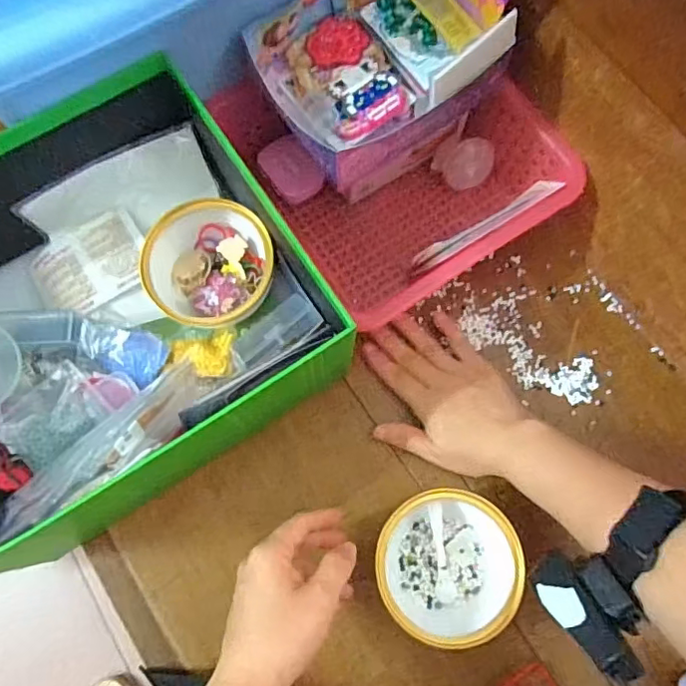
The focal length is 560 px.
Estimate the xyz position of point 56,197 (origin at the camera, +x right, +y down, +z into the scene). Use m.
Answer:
(-0.233, -0.118, 0.454)

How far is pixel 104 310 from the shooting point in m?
0.45

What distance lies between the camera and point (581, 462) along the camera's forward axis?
37.7 centimetres

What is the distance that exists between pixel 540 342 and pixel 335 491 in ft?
0.70

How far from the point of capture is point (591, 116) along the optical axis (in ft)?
1.39

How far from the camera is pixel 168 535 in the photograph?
0.44 m

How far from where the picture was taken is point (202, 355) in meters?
0.43

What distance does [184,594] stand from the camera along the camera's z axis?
0.43 m

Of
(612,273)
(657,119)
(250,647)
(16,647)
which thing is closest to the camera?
(250,647)

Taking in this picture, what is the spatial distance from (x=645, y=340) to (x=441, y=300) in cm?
17.9

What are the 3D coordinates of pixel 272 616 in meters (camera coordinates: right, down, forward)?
(-0.041, 0.158, 0.324)

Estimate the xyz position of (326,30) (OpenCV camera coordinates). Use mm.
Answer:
(-13, -253, 452)

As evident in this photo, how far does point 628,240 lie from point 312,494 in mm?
326

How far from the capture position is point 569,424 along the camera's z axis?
0.46m

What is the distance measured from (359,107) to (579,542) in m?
0.35

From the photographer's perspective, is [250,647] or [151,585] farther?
[151,585]

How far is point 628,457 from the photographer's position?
0.46m

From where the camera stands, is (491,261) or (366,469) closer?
(366,469)

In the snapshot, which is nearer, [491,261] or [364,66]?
[364,66]

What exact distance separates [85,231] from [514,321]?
0.38m

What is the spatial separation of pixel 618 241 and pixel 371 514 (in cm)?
29.9

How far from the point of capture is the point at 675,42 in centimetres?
35.4

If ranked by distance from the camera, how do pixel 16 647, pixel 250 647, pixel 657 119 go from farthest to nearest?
pixel 16 647
pixel 657 119
pixel 250 647
